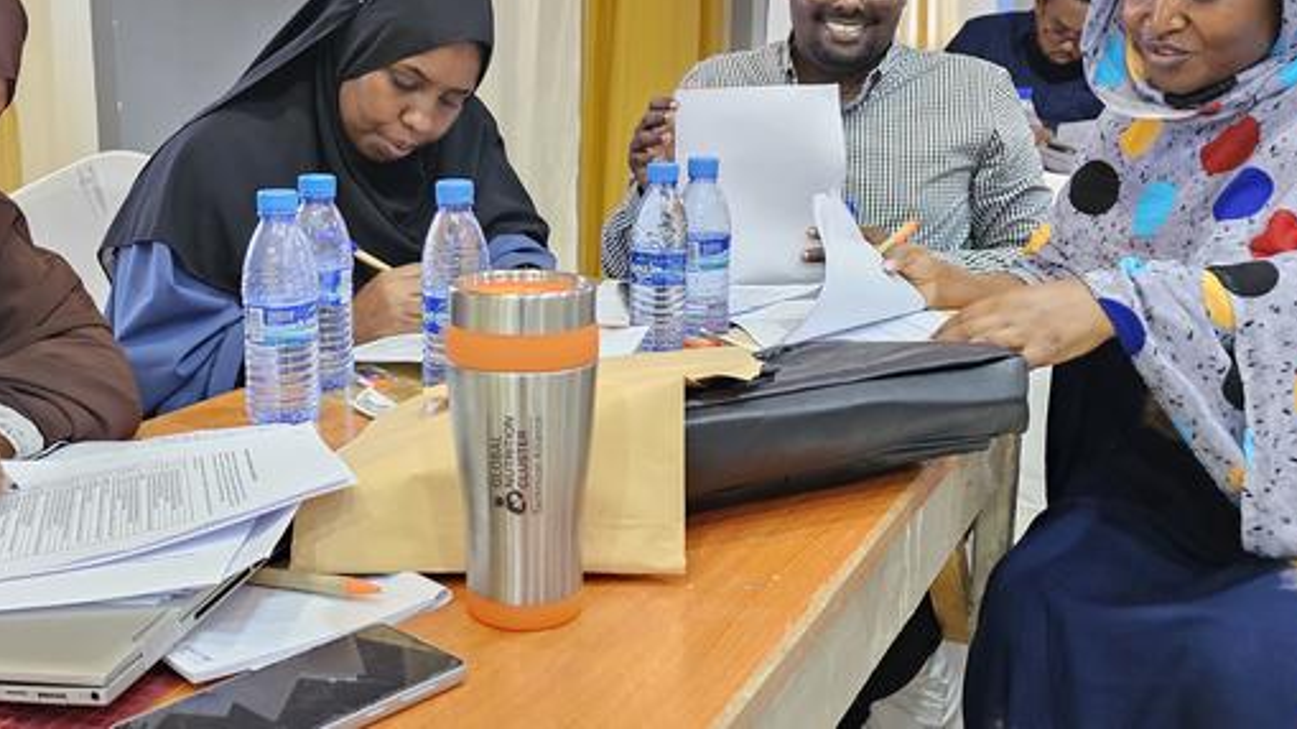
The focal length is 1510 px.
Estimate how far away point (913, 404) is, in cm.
95.8
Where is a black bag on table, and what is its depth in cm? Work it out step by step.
Pixel: (844, 416)
Endpoints: (684, 449), (1025, 378)
Size in the image = sqrt((1025 - 684)^2 + (449 - 378)^2) = 348 px
Actual size: about 21.9 cm
Depth = focal length * actual size / size in the image = 1510 * 21.9 / 348 = 95.0 cm
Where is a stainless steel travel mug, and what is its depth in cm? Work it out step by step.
Pixel: (523, 439)
Endpoints: (523, 271), (523, 628)
Size in the image = 628 - 271 = 357 px
Actual size: about 17.2 cm
Depth = focal length * actual size / size in the image = 1510 * 17.2 / 357 = 72.8 cm
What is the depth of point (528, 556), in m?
0.75
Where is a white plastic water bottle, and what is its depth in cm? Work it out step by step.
Pixel: (279, 314)
Endpoints: (276, 189), (281, 421)
Size in the image = sqrt((281 - 276)^2 + (421 - 189)^2) = 232 px
Actual size: about 16.6 cm
Depth = focal length * actual size / size in the image = 1510 * 16.6 / 232 = 108.0 cm
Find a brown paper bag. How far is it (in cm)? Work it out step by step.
Pixel: (431, 485)
Endpoints: (294, 536), (758, 373)
Size in the image = sqrt((758 - 294)^2 + (536 - 373)^2) = 492 px
Actual size: about 26.9 cm
Depth = focal length * actual size / size in the image = 1510 * 26.9 / 492 = 82.6 cm
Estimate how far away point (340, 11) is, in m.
1.54
